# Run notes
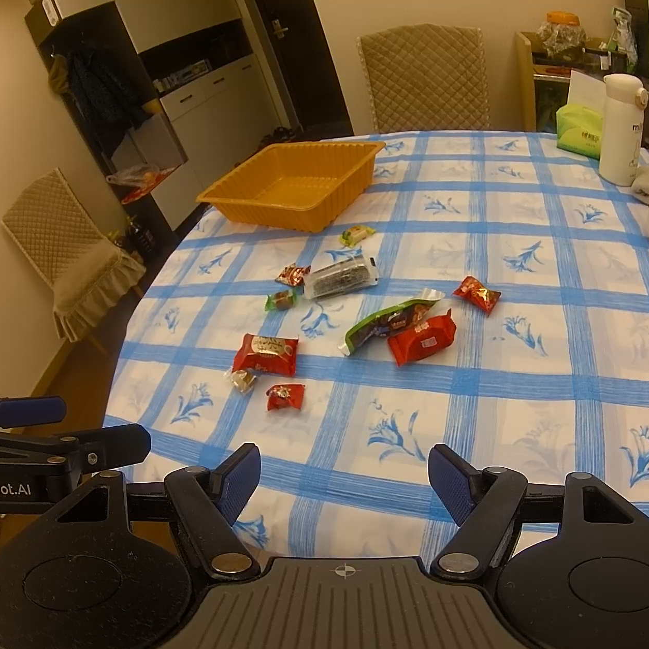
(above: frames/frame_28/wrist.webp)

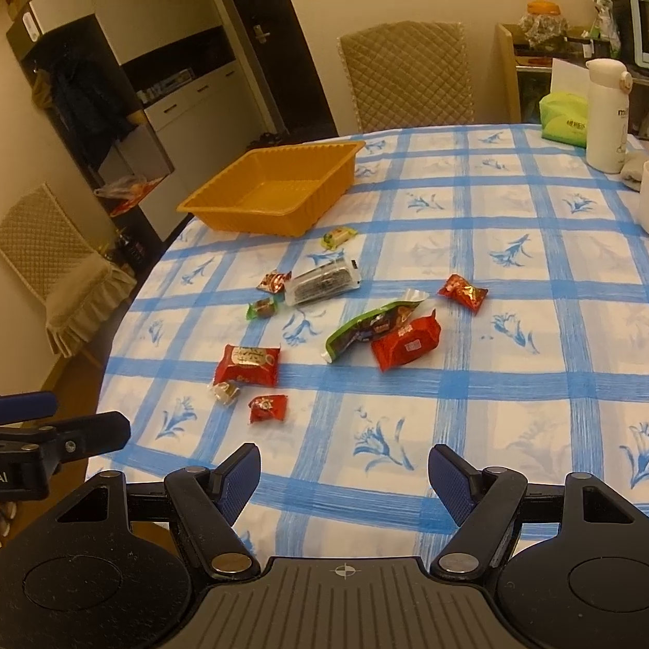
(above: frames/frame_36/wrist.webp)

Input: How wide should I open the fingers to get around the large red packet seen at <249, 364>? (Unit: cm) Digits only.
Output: 3.6
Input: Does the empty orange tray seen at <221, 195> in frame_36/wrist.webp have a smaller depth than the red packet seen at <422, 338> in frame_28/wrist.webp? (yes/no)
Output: no
